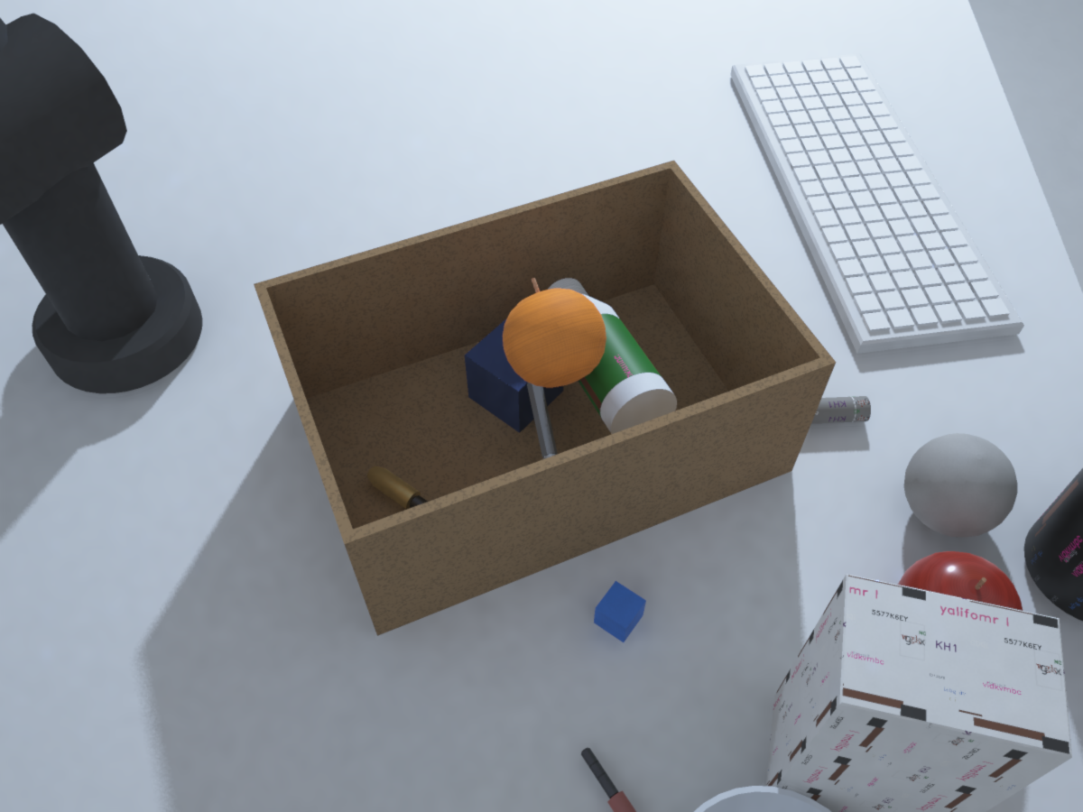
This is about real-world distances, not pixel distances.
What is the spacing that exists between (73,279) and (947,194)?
27.59 inches

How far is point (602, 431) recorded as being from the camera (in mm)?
663

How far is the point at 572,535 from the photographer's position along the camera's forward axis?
22.90 inches

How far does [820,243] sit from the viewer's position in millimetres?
760

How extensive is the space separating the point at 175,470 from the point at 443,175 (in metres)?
0.35

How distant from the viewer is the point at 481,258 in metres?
0.65

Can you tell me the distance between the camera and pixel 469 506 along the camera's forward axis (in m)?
0.50

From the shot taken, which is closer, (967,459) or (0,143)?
(0,143)

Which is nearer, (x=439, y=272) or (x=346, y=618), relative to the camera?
(x=346, y=618)

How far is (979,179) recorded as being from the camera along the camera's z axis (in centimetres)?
82.8

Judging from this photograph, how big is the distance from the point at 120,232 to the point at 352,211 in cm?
21.5

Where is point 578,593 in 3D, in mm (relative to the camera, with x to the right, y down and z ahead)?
(23, 119, 593)

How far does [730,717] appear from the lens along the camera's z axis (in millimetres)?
546

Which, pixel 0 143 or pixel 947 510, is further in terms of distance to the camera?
pixel 947 510

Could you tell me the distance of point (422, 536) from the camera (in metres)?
0.51

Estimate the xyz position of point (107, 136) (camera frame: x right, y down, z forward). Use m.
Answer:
(-0.266, -0.165, 0.573)

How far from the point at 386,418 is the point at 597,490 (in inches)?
7.57
